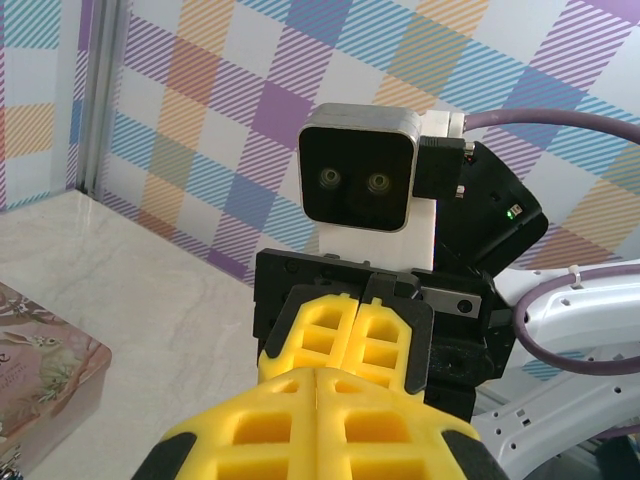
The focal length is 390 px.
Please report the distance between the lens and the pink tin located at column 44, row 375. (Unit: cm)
37.2
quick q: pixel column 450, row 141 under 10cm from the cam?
No.
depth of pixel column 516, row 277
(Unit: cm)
29.7
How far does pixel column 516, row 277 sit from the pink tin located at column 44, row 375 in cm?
43.1
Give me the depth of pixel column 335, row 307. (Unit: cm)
13.9
